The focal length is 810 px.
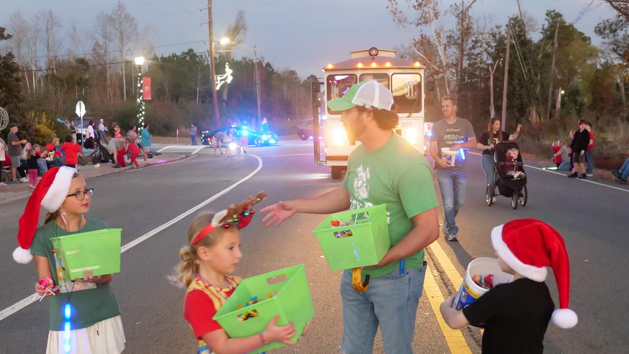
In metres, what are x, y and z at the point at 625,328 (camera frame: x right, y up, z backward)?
(2.66, -1.30, -6.71)

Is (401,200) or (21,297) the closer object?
(401,200)

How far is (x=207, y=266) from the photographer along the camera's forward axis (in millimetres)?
3425

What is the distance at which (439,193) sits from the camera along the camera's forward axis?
14.9m

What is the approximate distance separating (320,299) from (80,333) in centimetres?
400

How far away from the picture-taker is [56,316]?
4.24 metres

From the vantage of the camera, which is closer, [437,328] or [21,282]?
[437,328]

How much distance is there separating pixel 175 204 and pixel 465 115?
60.5 meters

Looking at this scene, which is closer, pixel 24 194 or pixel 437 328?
pixel 437 328

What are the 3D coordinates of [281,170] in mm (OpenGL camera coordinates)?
(-1159, 215, -28806)

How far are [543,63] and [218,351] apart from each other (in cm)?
7725

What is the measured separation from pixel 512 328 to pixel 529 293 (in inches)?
6.5

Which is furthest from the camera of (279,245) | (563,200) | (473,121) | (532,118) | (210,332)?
(473,121)

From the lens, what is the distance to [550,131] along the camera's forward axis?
48.6 m

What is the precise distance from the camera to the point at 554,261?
3316 mm

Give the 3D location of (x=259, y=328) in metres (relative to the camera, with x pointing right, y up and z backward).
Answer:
(-0.21, -0.59, -3.14)

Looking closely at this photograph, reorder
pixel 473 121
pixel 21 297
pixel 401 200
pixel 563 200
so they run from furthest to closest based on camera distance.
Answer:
pixel 473 121 → pixel 563 200 → pixel 21 297 → pixel 401 200

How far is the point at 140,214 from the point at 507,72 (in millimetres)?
52153

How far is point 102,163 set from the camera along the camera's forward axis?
36.6 m

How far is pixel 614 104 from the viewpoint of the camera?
247 feet

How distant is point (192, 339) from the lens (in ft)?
22.1

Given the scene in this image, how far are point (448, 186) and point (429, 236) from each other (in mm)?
7679

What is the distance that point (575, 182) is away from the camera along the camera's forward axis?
2271 centimetres
